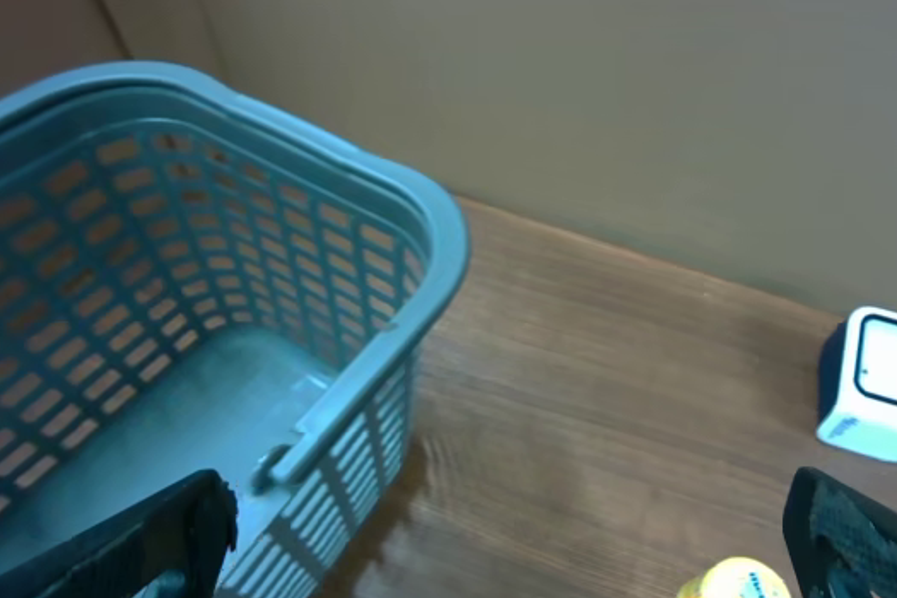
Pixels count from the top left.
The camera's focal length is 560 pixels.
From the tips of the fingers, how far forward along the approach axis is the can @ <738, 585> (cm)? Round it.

about 18 centimeters

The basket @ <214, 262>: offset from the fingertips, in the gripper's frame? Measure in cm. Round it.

25 centimeters to the left / 10 centimeters down / 36 centimeters forward

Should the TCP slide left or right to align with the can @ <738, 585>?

right

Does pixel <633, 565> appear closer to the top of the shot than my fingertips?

no

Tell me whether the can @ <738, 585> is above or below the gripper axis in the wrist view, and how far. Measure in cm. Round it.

27 centimeters down

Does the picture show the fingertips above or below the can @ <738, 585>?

above

